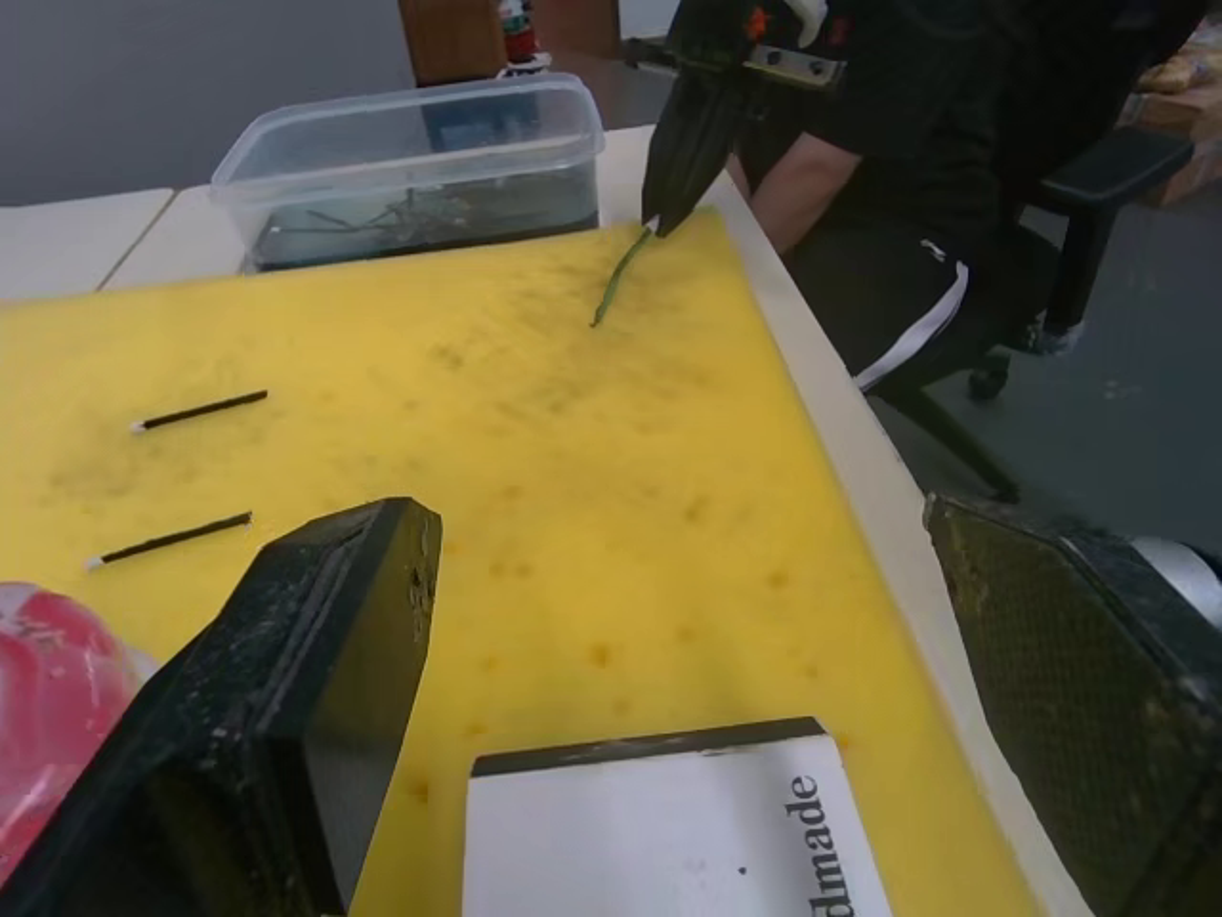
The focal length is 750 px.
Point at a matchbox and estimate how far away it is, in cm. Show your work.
Pixel: (667, 820)
Edge pixels: (466, 816), (860, 816)
Size in the image = 860 − 466 = 394 px
Actual size ≈ 8.2 cm
Depth = focal length × actual size / size in the image = 750 × 8.2 / 394 = 15.6 cm
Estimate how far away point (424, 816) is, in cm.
16.7
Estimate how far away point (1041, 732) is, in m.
0.075
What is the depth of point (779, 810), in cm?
15.6
